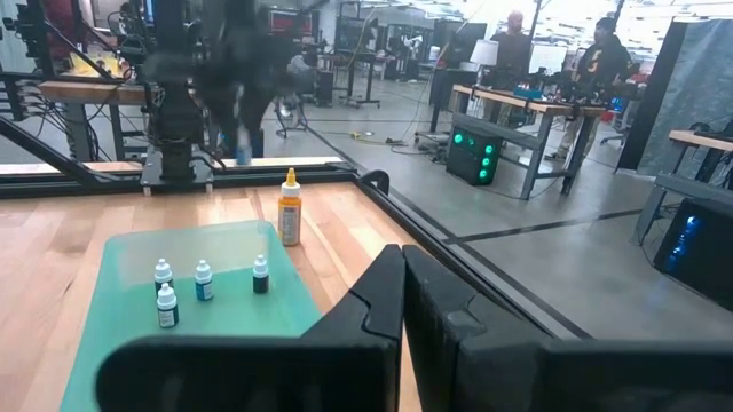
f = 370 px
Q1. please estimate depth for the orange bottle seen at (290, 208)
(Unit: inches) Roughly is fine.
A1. I'd say 22in.

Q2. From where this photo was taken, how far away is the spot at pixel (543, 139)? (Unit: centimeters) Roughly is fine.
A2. Roughly 311cm.

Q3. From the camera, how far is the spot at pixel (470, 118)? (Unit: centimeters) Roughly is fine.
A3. The camera is 351cm from the spot at pixel (470, 118).

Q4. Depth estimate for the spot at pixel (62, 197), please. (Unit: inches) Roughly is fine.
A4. Approximately 25in.

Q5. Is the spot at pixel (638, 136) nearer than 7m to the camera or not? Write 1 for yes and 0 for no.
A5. 1

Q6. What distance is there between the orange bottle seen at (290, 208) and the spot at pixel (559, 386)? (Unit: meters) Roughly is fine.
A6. My estimate is 0.54m.

